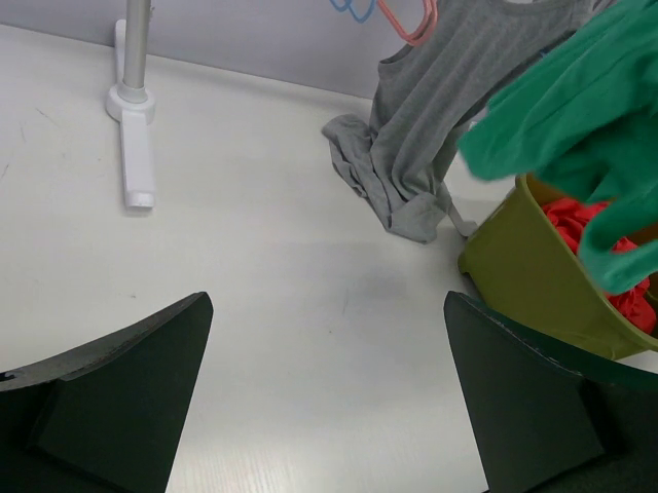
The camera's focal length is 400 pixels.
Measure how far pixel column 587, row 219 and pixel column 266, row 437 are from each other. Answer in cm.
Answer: It's about 54.2 cm.
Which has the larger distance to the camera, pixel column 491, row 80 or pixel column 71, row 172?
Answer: It's pixel column 491, row 80.
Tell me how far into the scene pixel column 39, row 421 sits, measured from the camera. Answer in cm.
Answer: 6.3 cm.
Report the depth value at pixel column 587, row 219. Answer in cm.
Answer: Estimated at 59.6 cm.
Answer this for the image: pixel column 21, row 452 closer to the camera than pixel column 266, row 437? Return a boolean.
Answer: True
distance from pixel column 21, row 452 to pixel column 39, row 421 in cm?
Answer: Best guess: 0.4 cm.
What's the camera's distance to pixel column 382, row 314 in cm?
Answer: Around 51.1 cm.
